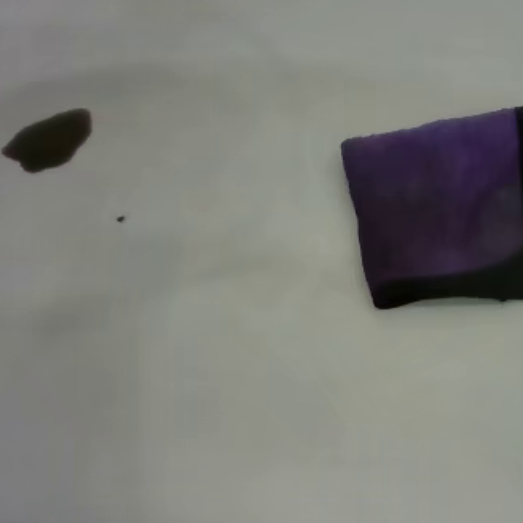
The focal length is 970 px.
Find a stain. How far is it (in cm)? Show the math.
Location: (45, 144)
Edge pixels: (10, 158), (91, 126)
Apparent size = sqrt((91 - 10)^2 + (158 - 126)^2) = 87 px
Actual size: about 5.2 cm
Distance = focal length * actual size / apparent size = 970 * 5.2 / 87 = 58.0 cm
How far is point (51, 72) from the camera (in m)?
0.62
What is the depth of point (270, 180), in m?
0.59
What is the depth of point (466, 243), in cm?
55.4
